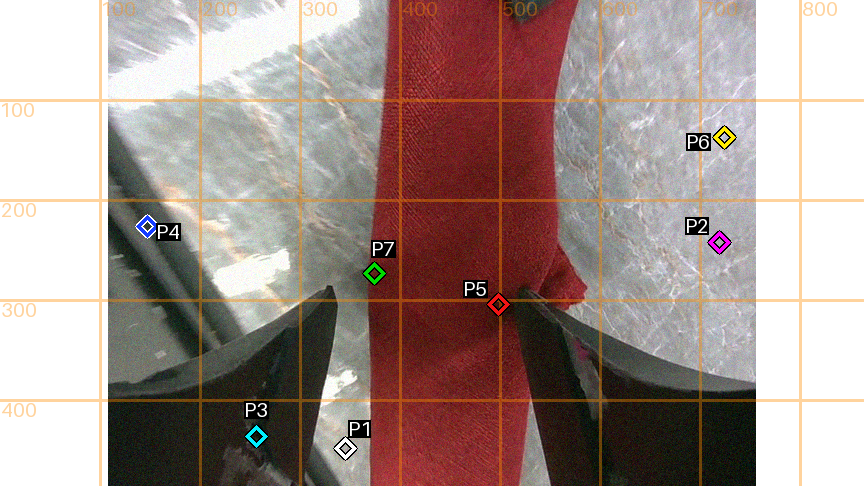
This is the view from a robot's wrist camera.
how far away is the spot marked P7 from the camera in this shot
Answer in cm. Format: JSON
{"result_cm": 14.8}
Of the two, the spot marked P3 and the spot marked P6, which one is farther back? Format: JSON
{"result": "spot marked P6"}
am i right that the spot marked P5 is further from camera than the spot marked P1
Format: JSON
{"result": false}
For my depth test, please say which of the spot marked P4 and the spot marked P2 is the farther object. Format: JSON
{"result": "spot marked P2"}
